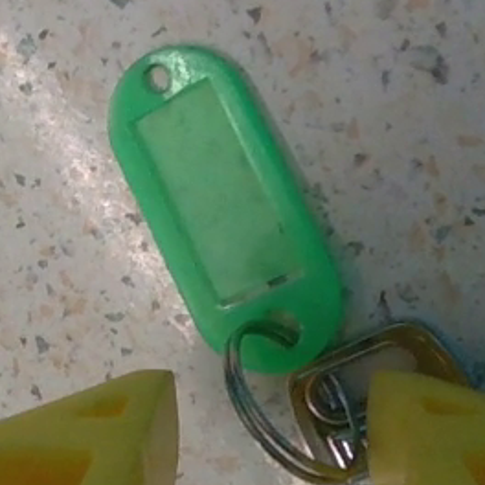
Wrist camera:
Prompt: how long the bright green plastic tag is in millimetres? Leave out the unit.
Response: 49

